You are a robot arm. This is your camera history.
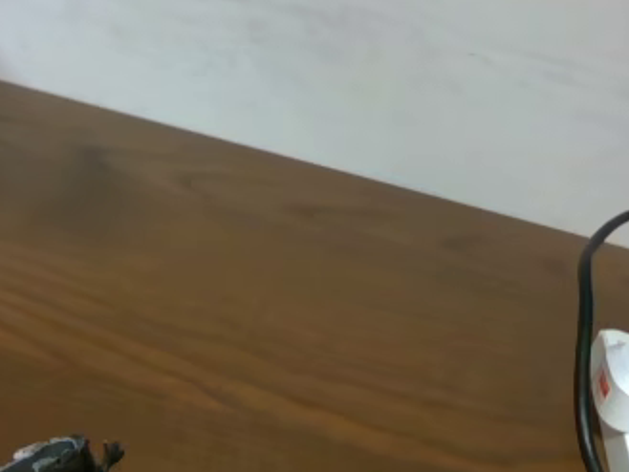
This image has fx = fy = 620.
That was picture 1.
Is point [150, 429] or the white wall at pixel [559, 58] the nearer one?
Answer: point [150, 429]
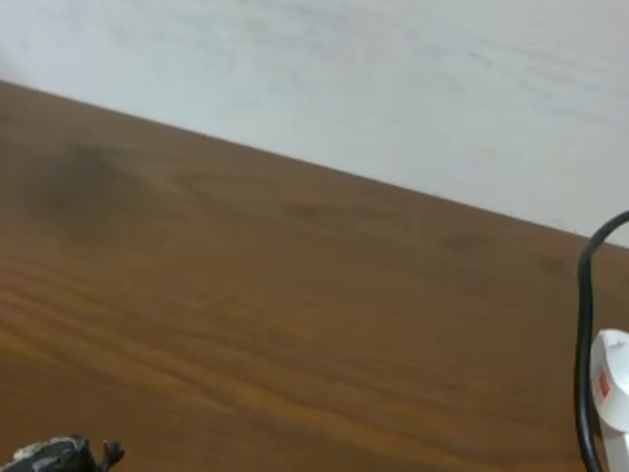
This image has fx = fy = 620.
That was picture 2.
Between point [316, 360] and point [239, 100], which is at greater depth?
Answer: point [239, 100]
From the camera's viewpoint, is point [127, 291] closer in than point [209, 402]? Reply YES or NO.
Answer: NO.
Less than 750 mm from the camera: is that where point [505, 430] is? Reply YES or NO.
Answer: YES.
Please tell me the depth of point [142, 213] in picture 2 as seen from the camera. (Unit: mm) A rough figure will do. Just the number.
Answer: 499
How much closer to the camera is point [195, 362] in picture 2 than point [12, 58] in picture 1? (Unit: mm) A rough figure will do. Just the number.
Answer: 323
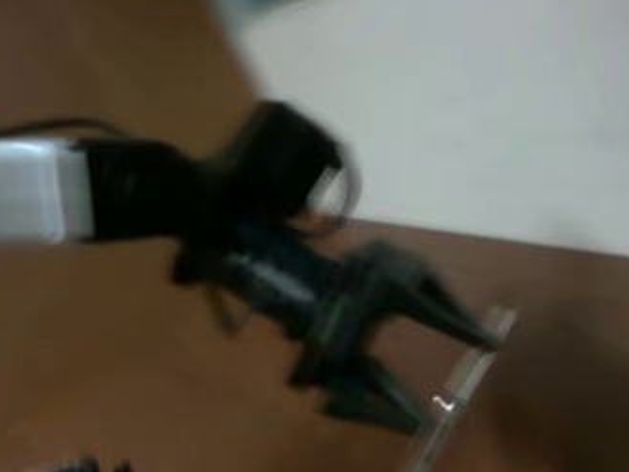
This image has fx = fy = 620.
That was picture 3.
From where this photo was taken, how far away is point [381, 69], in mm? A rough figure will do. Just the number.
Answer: 784
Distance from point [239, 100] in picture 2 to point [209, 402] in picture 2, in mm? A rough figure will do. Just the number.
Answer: 374
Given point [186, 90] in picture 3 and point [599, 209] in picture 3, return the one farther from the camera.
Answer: point [186, 90] in picture 3
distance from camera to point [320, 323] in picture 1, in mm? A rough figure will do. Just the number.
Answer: 402
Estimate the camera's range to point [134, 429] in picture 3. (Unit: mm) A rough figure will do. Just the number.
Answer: 791
